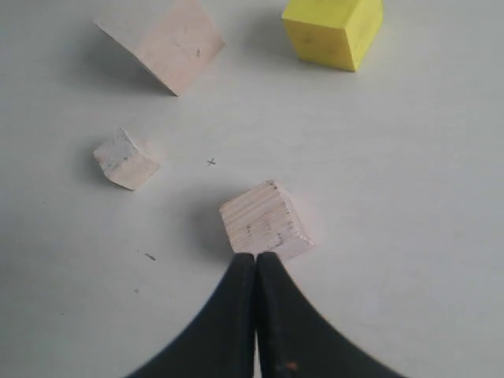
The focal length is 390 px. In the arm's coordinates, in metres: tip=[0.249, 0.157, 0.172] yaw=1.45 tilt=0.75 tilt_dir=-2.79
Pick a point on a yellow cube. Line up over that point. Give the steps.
Yellow cube: at (331, 33)
Spot straight below the gripper: (348, 290)
Gap right in the image ≈ 0.003 m
Gap up in the image ≈ 0.200 m
Image right, in the arm's axes = (cos(yaw), sin(yaw)) = (cos(1.45), sin(1.45)) = (0.121, 0.993)
Image up, in the arm's axes = (-sin(yaw), cos(yaw)) = (-0.993, 0.121)
Move = gap right * image right + gap up * image up = 0.003 * (0.121, 0.993) + 0.200 * (-0.993, 0.121) = (-0.198, 0.027) m
Goal = tip + move = (0.249, 0.157) + (-0.198, 0.027) = (0.051, 0.184) m
Length of the move = sqrt((-0.198)^2 + 0.027^2) = 0.200 m
Lined up to begin with (within 0.02 m)? 0.200 >= 0.02, so no
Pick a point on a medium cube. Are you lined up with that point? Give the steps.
Medium cube: at (174, 38)
Spot straight below the gripper: (348, 290)
Gap right in the image ≈ -0.148 m
Gap up in the image ≈ 0.233 m
Image right, in the arm's axes = (cos(yaw), sin(yaw)) = (cos(1.45), sin(1.45)) = (0.121, 0.993)
Image up, in the arm's axes = (-sin(yaw), cos(yaw)) = (-0.993, 0.121)
Move = gap right * image right + gap up * image up = -0.148 * (0.121, 0.993) + 0.233 * (-0.993, 0.121) = (-0.249, -0.119) m
Goal = tip + move = (0.249, 0.157) + (-0.249, -0.119) = (0.000, 0.038) m
Length of the move = sqrt((-0.249)^2 + (-0.119)^2) = 0.276 m
Lined up (within 0.02 m)? 0.276 >= 0.02, so no
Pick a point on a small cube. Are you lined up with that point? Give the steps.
Small cube: at (127, 163)
Spot straight below the gripper: (348, 290)
Gap right in the image ≈ -0.197 m
Gap up in the image ≈ 0.114 m
Image right, in the arm's axes = (cos(yaw), sin(yaw)) = (cos(1.45), sin(1.45)) = (0.121, 0.993)
Image up, in the arm's axes = (-sin(yaw), cos(yaw)) = (-0.993, 0.121)
Move = gap right * image right + gap up * image up = -0.197 * (0.121, 0.993) + 0.114 * (-0.993, 0.121) = (-0.137, -0.182) m
Goal = tip + move = (0.249, 0.157) + (-0.137, -0.182) = (0.112, -0.025) m
Length of the move = sqrt((-0.137)^2 + (-0.182)^2) = 0.228 m
Lined up (within 0.02 m)? 0.228 >= 0.02, so no
